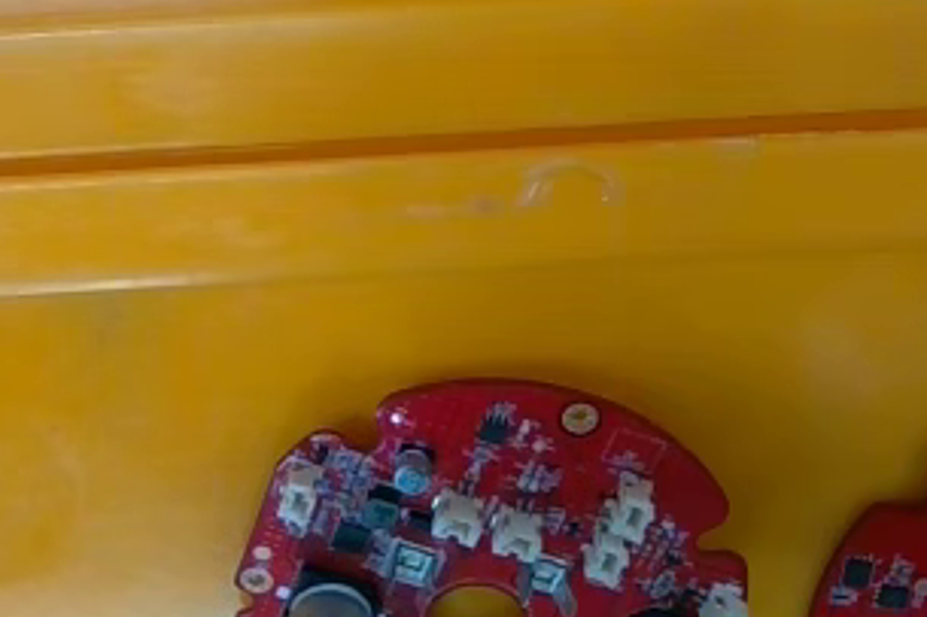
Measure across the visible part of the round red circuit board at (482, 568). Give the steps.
True span ≈ 9.4 cm
Endpoints: (241, 568), (743, 568)
Span in pixels = 743 - 241 = 502 px
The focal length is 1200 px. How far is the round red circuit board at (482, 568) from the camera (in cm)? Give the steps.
Distance from the camera = focal length × true span / span in pixels = 1200 × 9.4 / 502 = 22.5 cm
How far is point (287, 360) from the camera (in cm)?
21.7
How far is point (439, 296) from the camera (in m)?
0.214
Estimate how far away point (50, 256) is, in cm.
14.1
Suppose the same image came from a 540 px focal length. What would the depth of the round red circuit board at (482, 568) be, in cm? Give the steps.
Distance from the camera = focal length × true span / span in pixels = 540 × 9.4 / 502 = 10.1 cm
